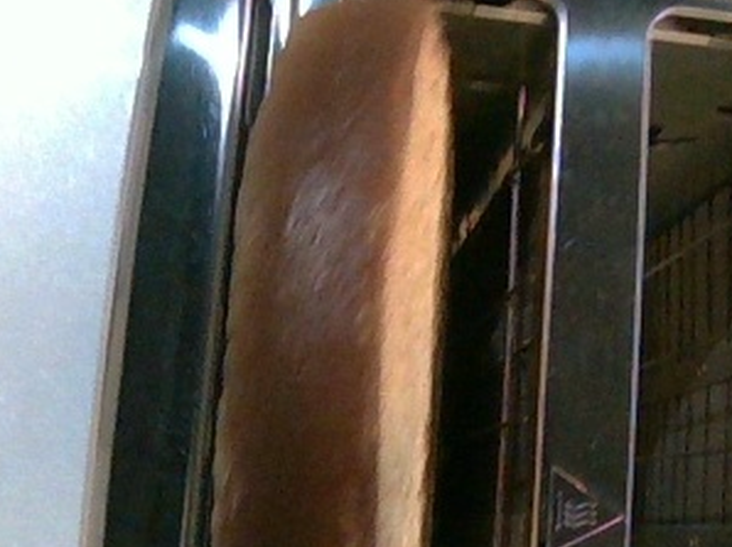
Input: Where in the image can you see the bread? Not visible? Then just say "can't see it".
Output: 332,383
